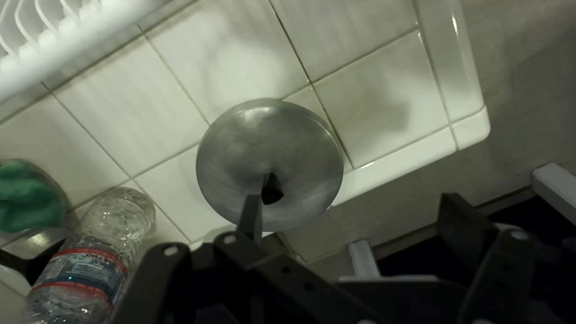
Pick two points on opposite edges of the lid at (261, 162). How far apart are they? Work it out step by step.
Real size ~ 15.0 cm
Opposite edges: (198, 146), (341, 183)
Apparent size = sqrt((341 - 198)**2 + (183 - 146)**2) = 148 px
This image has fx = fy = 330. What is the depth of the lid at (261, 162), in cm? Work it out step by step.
Depth = focal length * real size / apparent size = 330 * 15.0 / 148 = 33.4 cm
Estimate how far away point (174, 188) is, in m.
0.38
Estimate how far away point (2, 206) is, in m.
0.35
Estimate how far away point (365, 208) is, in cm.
157.6
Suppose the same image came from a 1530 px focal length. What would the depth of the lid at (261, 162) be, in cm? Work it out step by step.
Depth = focal length * real size / apparent size = 1530 * 15.0 / 148 = 155.1 cm
